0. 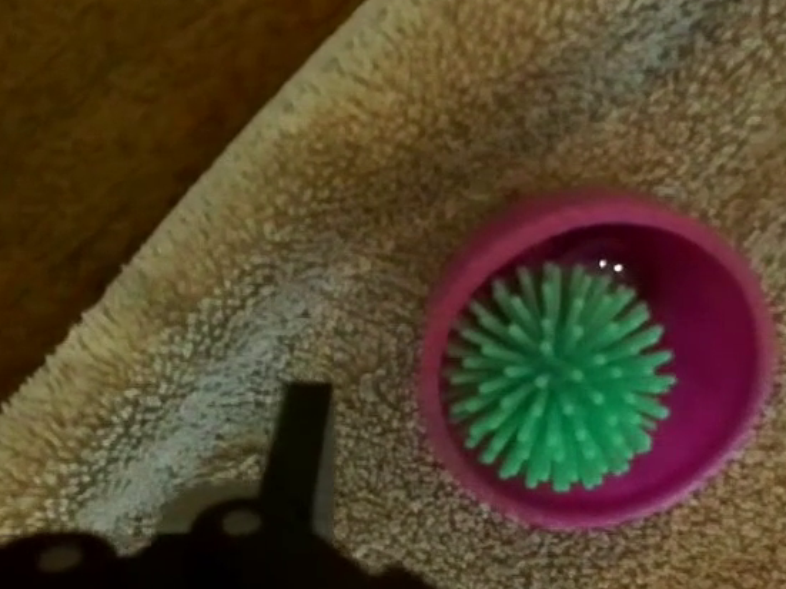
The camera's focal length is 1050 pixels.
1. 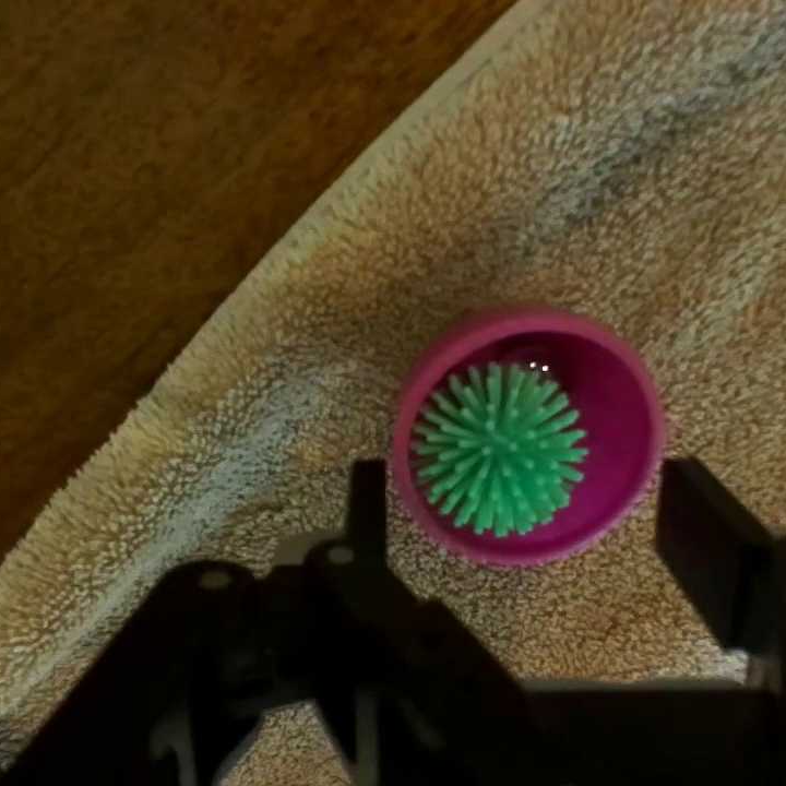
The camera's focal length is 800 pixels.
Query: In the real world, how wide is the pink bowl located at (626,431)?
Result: 59 mm
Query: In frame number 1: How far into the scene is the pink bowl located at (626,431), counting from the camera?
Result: 176 mm
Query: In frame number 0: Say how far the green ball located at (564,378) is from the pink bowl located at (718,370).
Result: 29 mm
